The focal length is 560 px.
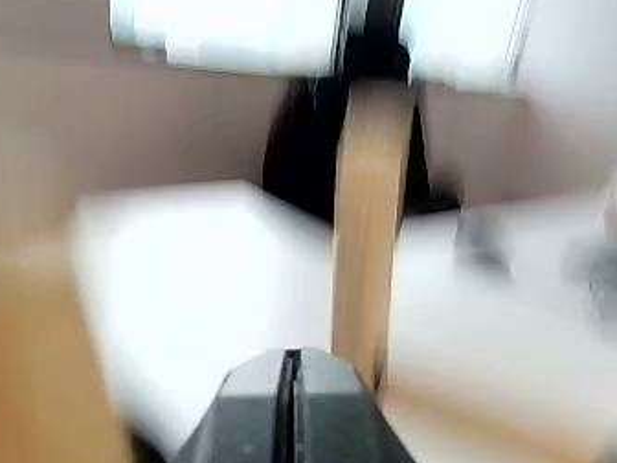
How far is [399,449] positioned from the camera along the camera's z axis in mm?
66

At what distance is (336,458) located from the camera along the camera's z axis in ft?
0.205

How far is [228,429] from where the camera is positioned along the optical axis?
0.223 feet

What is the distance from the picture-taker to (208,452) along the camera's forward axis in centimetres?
6.4

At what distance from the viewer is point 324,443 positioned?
2.55 inches
